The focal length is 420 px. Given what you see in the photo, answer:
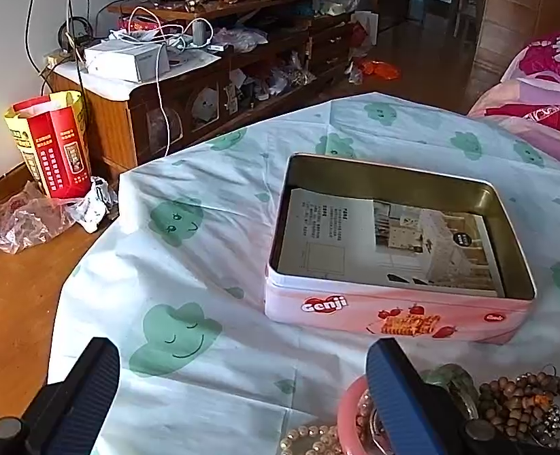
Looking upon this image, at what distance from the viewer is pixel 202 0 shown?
50.59 inches

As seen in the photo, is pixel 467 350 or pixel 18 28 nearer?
pixel 467 350

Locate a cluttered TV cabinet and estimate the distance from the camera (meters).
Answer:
(210, 58), 1.205 meters

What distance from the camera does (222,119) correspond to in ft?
4.934

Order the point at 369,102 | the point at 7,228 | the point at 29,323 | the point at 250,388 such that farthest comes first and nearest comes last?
1. the point at 7,228
2. the point at 29,323
3. the point at 369,102
4. the point at 250,388

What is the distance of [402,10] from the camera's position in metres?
3.463

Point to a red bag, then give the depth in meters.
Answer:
[54, 153], 1.172 meters

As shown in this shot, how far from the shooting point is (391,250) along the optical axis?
1.159 ft

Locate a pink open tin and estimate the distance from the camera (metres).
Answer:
[394,317], 0.273 metres

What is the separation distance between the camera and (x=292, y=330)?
0.285 metres

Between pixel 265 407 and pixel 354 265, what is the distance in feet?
0.480

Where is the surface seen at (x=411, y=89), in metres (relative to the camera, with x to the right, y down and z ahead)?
(0.774, -0.795, 2.261)

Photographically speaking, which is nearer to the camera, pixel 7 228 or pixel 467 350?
pixel 467 350

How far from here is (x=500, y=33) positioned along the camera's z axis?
2547mm

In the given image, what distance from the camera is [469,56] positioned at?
3.115 m

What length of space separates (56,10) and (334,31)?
1291mm

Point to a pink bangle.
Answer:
(351, 438)

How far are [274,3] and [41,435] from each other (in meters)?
1.572

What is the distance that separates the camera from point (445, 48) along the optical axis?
3.215 meters

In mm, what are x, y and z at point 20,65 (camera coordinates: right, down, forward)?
(-863, -558, 1136)

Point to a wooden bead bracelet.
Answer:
(520, 402)

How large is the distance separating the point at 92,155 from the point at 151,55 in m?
0.511

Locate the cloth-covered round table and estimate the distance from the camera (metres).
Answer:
(210,378), 0.241 metres
